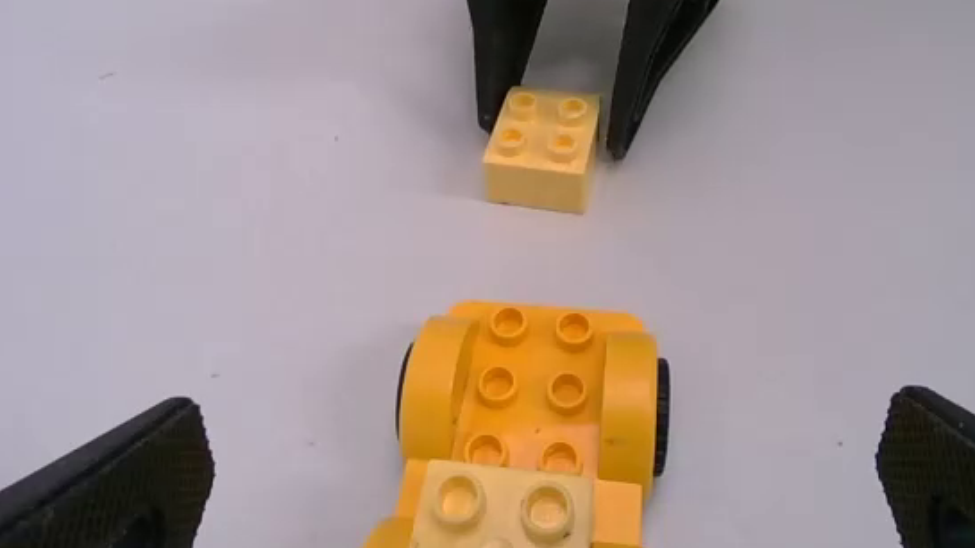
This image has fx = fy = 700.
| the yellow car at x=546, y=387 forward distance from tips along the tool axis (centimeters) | 5.2 |
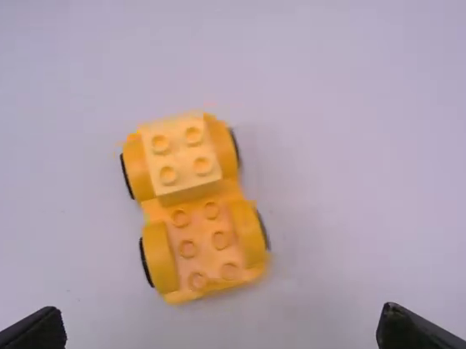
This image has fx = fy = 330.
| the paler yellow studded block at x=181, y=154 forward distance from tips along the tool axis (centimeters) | 7.8 |
